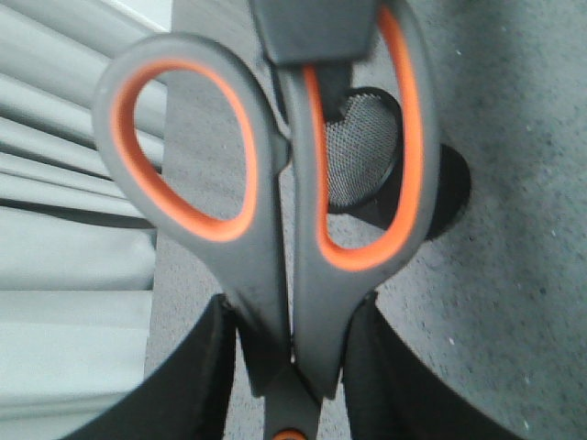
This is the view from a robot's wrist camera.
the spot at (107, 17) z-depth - 824 millimeters
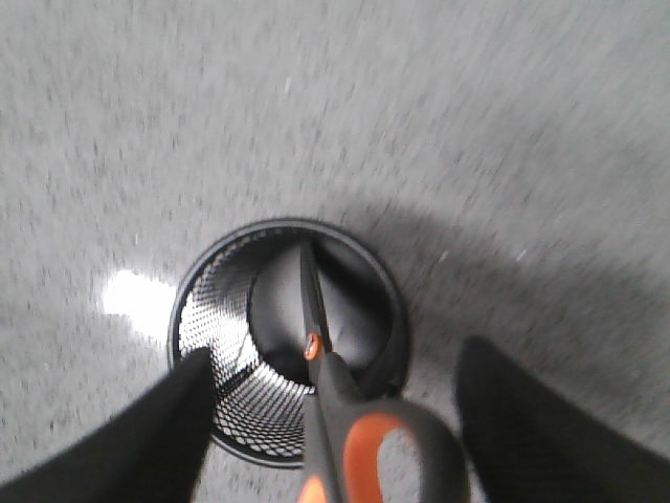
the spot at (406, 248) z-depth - 277 millimeters
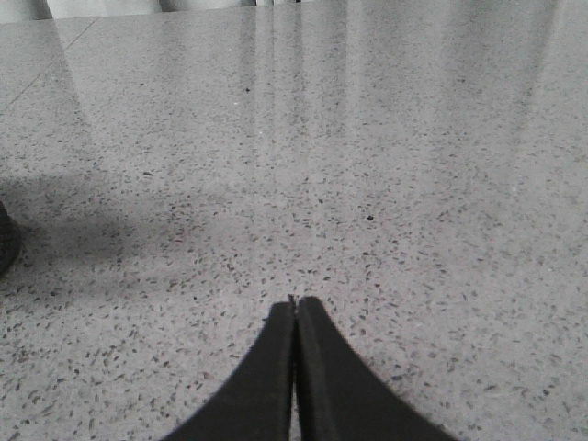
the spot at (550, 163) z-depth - 242 millimeters
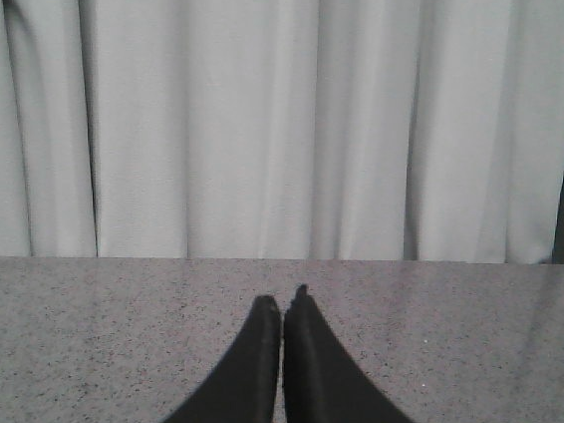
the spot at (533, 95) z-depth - 681 millimeters
